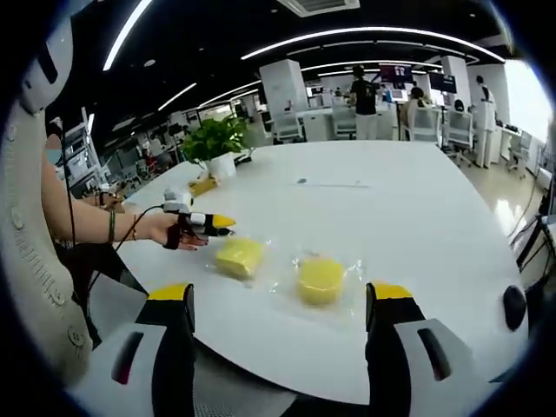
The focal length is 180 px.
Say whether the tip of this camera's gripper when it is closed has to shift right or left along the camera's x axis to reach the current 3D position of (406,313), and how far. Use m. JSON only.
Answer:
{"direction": "right", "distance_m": 0.047}

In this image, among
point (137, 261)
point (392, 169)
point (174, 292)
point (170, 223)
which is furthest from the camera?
point (392, 169)

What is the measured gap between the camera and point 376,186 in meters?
0.540

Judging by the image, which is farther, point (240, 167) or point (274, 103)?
point (274, 103)

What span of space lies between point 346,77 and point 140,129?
6.912m

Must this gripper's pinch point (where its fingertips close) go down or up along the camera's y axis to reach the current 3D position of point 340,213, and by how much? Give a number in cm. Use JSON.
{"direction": "up", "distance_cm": 3.5}

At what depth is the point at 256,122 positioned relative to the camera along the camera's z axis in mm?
4991

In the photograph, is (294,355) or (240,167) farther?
(240,167)

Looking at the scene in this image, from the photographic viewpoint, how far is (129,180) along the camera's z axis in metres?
4.290

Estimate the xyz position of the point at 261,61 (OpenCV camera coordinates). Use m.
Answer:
(-0.532, -4.317, 4.204)

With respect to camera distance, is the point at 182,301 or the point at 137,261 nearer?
the point at 182,301

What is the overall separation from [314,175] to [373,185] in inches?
9.30

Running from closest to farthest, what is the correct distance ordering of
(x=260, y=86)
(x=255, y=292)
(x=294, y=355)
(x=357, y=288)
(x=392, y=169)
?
(x=294, y=355) → (x=357, y=288) → (x=255, y=292) → (x=392, y=169) → (x=260, y=86)

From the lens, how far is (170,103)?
4511 mm

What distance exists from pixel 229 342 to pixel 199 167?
54.55 inches

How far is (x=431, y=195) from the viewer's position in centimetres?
42.4

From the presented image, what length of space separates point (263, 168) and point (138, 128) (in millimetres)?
5966

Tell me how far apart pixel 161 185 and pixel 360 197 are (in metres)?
1.441

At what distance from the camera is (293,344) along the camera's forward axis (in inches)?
8.72

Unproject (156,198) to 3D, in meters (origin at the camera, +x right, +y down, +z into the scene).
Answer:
(-0.802, -0.046, 1.001)

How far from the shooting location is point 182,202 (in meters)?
0.398

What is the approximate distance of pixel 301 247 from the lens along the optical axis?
403 millimetres

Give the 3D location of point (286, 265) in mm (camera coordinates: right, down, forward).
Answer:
(14, 125, 369)

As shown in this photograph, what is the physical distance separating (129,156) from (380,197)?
6.417 m

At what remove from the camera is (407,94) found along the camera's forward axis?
2226 mm

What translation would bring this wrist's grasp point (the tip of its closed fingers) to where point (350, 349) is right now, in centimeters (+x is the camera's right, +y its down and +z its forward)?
(9.2, 15.5, 6.3)

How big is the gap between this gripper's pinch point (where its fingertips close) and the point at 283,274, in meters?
0.237
